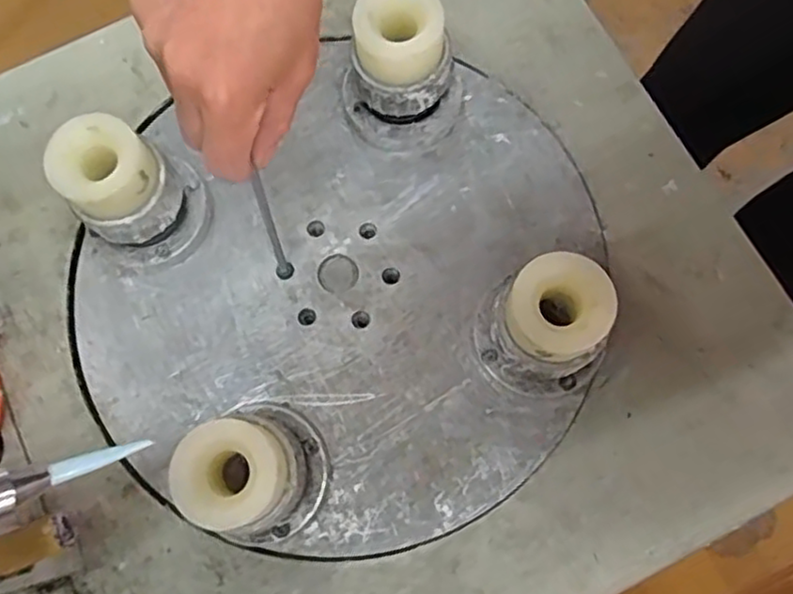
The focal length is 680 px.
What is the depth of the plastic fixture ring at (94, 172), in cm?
38.3
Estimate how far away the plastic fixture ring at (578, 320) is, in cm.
35.6
